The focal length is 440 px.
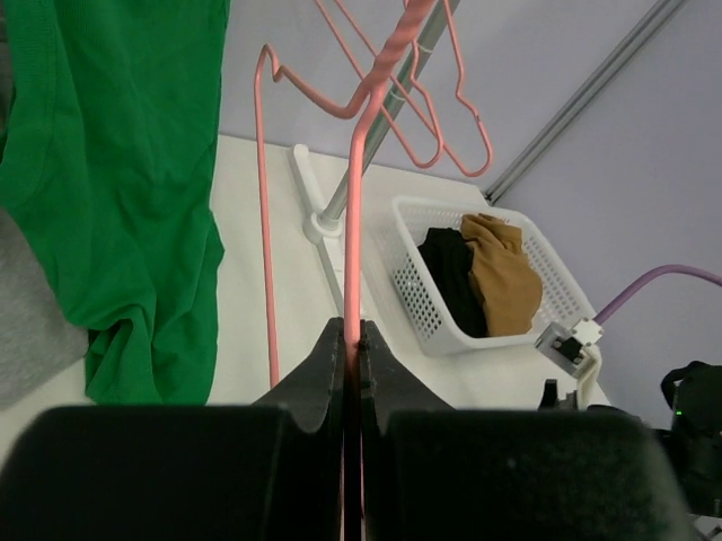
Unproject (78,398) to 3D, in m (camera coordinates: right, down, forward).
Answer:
(-0.262, 0.114, 0.401)

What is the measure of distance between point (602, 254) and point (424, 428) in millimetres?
979

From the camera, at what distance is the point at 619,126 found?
2.828ft

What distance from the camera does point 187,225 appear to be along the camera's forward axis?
19.58 inches

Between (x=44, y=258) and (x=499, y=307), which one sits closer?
(x=44, y=258)

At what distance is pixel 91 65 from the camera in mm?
308

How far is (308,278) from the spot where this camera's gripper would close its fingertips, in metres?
0.482

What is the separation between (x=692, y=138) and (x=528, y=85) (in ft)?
0.983

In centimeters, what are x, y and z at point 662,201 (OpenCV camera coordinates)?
(55.0, -13.4, 79.7)

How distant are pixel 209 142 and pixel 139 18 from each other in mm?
158

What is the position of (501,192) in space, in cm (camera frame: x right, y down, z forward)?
(34.3, -20.4, 108.6)

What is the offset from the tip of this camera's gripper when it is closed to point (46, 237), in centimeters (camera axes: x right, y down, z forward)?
(-24.7, -4.9, 19.3)

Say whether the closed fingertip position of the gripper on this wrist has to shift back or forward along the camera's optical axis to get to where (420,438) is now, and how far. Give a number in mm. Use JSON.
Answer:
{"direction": "back", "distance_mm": 116}

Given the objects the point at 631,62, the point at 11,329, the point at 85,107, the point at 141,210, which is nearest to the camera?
the point at 85,107

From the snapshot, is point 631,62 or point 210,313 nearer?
point 210,313

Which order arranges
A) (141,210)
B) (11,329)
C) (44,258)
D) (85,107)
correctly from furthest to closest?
1. (141,210)
2. (11,329)
3. (44,258)
4. (85,107)

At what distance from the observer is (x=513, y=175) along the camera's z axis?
41.47 inches

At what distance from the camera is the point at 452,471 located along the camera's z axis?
31 millimetres

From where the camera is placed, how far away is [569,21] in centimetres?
76.4

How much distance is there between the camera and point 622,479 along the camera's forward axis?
31 millimetres

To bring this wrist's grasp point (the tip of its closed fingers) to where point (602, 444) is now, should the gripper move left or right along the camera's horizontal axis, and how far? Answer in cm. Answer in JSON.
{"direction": "right", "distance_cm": 2.0}

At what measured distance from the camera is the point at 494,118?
0.907 m

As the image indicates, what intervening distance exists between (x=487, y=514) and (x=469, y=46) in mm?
839

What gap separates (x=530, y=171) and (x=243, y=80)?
2.241 feet

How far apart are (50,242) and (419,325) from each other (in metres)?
0.450

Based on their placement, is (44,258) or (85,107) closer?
(85,107)

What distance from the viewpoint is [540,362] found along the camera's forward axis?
75.6 cm
